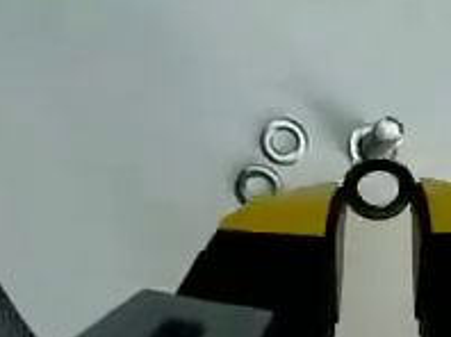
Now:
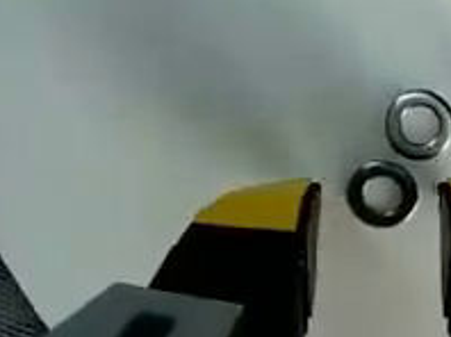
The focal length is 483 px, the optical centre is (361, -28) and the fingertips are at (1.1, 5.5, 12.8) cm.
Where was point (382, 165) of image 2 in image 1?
[259, 169]
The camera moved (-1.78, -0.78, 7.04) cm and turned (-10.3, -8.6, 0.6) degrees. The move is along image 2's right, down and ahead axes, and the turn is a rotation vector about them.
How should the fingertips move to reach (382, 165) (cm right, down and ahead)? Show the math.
In image 1: (259, 169)
Lens distortion: too large to triangulate
Depth ~ 12.5 cm
Right of the camera ~ 0.6 cm
Down from the camera ~ 5.3 cm
From the fingertips = (right, down, depth) - fingertips = (0.6, 5.3, 12.5) - (1.1, 5.5, 12.8) = (-0.5, -0.2, -0.3) cm
Would closing now pinch that exact spot? yes
